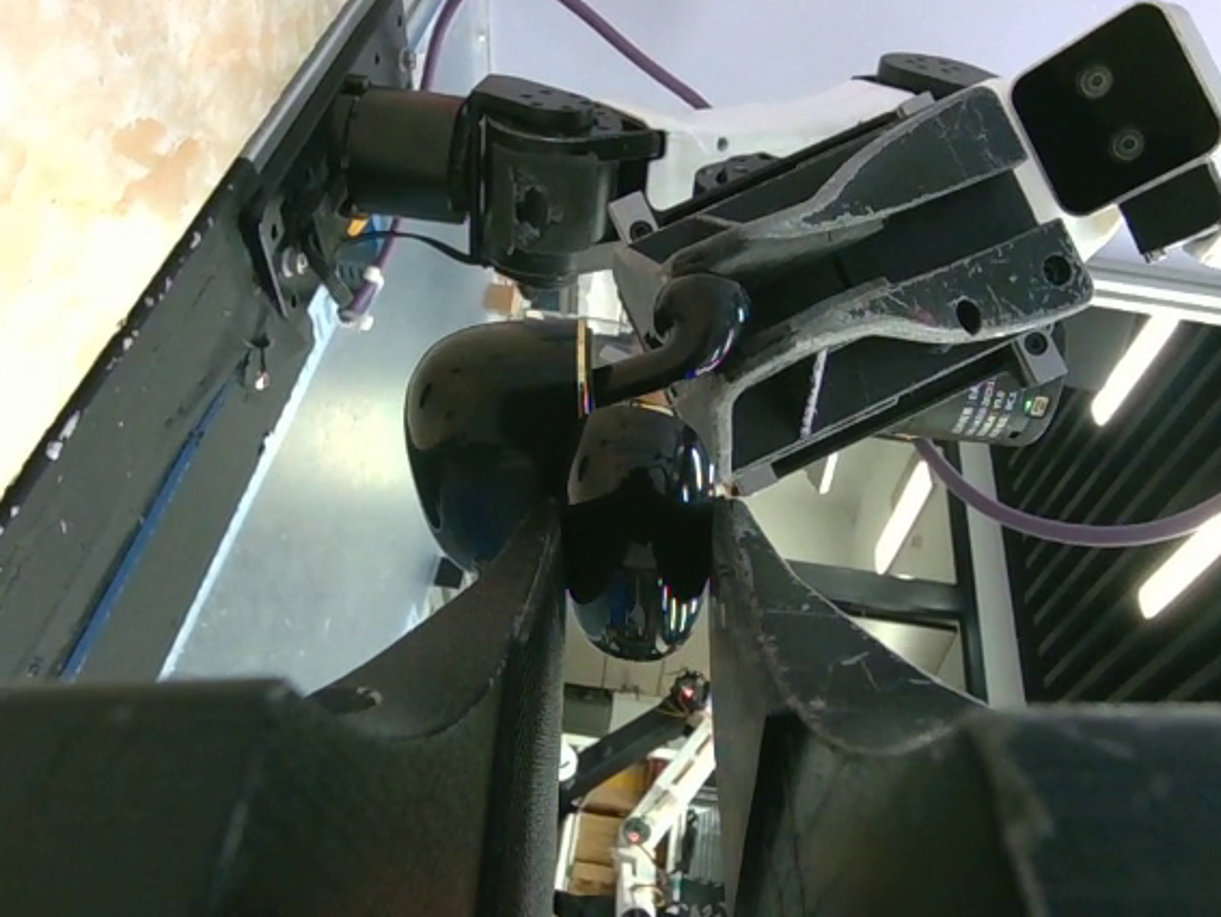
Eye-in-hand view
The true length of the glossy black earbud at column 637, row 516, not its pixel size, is 3.7 centimetres.
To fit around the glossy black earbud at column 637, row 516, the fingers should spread 2.1 centimetres.
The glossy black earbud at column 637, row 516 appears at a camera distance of 12.8 centimetres.
